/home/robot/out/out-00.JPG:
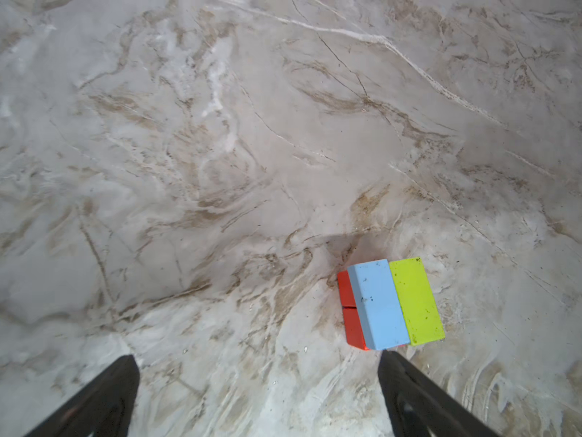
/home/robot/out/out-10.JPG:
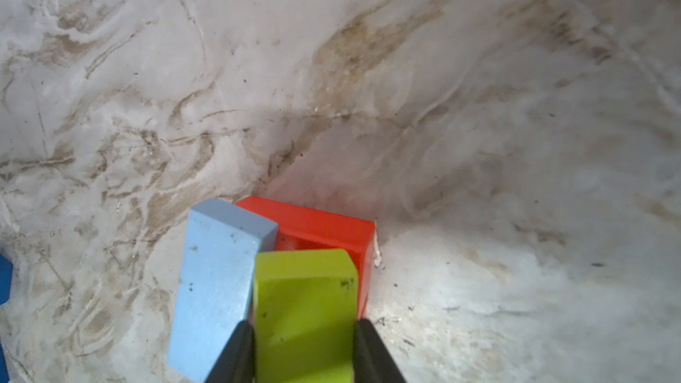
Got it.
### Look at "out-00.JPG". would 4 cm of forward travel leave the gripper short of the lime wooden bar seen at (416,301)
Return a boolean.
True

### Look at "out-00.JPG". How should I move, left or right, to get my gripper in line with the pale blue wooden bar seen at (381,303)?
Right.

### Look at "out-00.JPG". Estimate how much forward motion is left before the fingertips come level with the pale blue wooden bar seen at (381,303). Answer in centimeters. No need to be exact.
Around 8 cm.

